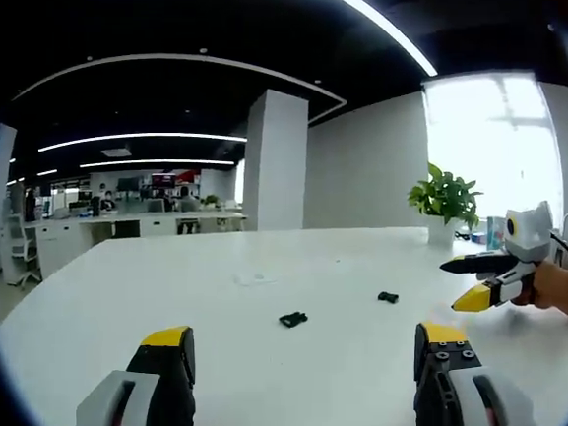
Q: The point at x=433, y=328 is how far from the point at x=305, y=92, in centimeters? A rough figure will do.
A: Around 339 centimeters, point to point.
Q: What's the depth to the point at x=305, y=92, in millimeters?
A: 2848 millimeters.
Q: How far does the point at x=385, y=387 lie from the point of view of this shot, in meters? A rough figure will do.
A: I'd say 0.10 meters.
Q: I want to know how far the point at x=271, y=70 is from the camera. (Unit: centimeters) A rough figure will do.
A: The depth is 223 centimeters.
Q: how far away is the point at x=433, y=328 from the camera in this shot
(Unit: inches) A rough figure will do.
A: It's 3 inches away.
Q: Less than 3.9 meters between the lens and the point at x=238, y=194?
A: No.
